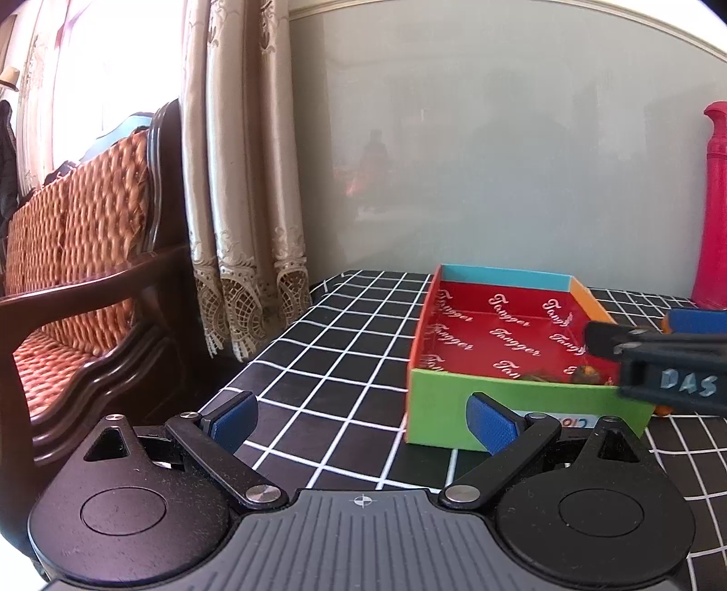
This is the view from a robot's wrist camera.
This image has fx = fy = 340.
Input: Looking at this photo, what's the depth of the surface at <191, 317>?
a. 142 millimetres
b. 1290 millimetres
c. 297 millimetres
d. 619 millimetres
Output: d
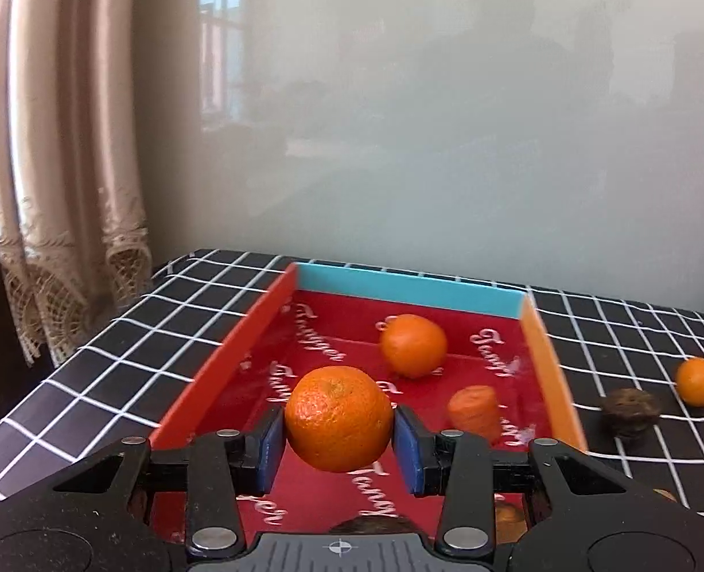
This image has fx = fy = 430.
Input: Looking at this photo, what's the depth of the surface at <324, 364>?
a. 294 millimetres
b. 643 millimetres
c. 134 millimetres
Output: a
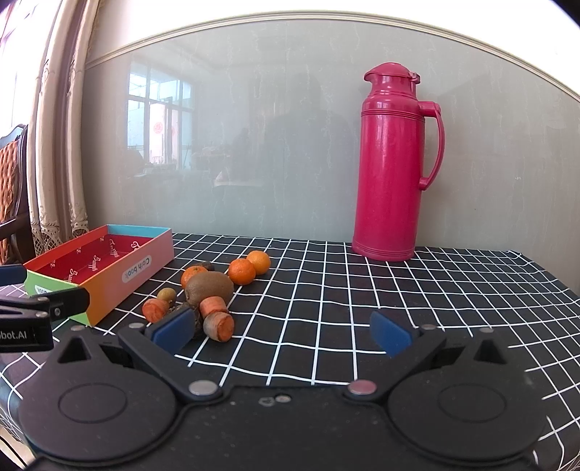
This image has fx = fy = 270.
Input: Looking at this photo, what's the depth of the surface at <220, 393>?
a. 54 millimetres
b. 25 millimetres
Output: a
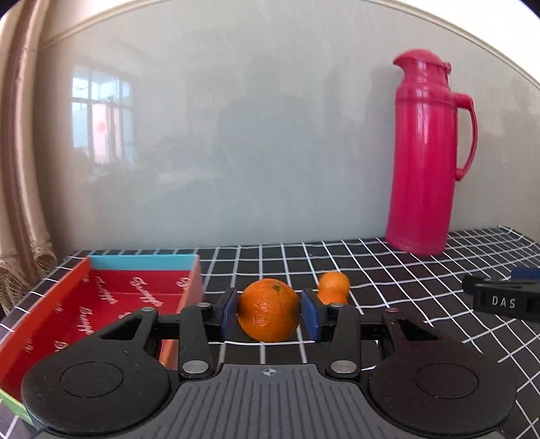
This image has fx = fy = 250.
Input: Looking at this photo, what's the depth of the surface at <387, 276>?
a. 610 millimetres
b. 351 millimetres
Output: b
